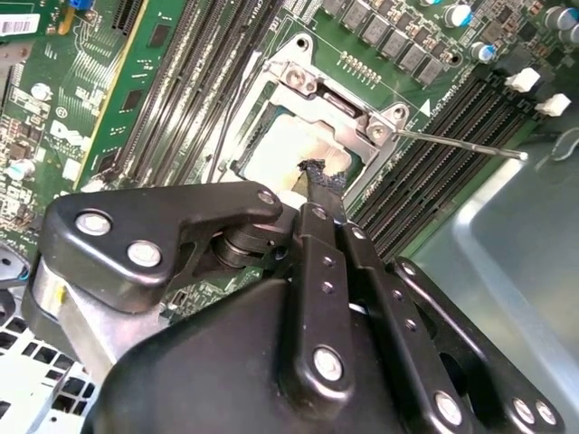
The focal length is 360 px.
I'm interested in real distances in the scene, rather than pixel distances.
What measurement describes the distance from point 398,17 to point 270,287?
0.428 feet

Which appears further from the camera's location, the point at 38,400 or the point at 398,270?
the point at 38,400

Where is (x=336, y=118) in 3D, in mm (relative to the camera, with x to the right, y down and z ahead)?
(22, -45, 168)

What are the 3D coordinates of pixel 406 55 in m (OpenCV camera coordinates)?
(0.051, -0.069, 0.153)

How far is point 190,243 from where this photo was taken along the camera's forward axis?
95 millimetres

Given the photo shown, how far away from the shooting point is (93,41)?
0.157 m

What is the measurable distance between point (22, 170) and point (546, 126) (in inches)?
10.31

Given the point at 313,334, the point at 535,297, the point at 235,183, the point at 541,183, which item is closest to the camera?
the point at 313,334

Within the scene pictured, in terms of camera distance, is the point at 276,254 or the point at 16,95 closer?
the point at 276,254

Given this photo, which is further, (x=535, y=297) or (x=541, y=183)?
(x=541, y=183)

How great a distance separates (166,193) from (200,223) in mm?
12

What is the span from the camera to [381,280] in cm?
9.7

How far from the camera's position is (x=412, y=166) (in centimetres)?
18.5

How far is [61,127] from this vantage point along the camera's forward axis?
17.7 cm

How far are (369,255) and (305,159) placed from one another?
0.075 m

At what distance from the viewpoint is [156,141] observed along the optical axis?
176 millimetres

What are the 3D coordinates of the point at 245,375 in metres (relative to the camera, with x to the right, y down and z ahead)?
(-0.007, 0.028, 0.062)

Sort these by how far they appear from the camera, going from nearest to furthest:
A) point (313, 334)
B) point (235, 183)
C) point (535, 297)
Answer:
point (313, 334) < point (235, 183) < point (535, 297)

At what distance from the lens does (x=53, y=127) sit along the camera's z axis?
0.579 ft

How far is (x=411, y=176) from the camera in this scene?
18.6cm

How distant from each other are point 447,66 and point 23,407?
0.300m

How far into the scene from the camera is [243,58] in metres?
0.159
